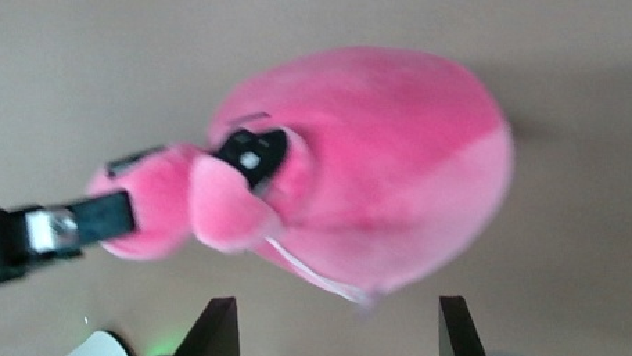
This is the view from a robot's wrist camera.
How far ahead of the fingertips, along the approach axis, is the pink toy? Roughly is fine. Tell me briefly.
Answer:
16 cm ahead.
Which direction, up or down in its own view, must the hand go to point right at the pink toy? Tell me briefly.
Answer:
Up, toward the pink toy.
